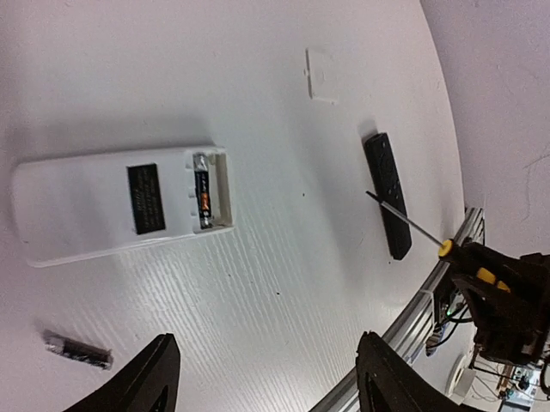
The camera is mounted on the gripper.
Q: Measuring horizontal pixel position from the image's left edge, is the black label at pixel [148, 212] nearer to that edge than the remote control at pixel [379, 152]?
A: Yes
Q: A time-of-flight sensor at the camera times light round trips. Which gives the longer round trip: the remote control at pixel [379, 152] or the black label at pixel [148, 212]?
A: The remote control
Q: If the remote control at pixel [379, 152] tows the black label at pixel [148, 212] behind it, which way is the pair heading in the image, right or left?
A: Right
